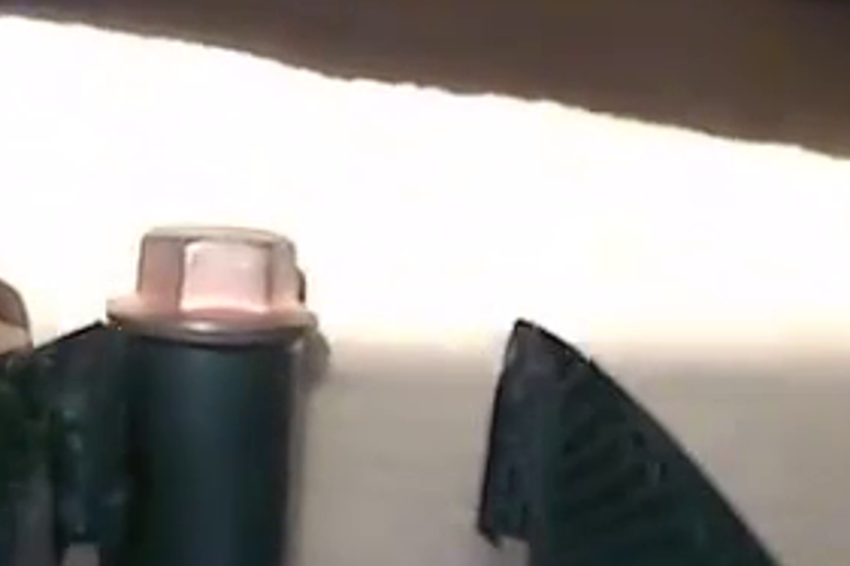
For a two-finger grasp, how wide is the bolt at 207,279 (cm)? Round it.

1 cm

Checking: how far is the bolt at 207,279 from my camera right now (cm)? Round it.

13 cm

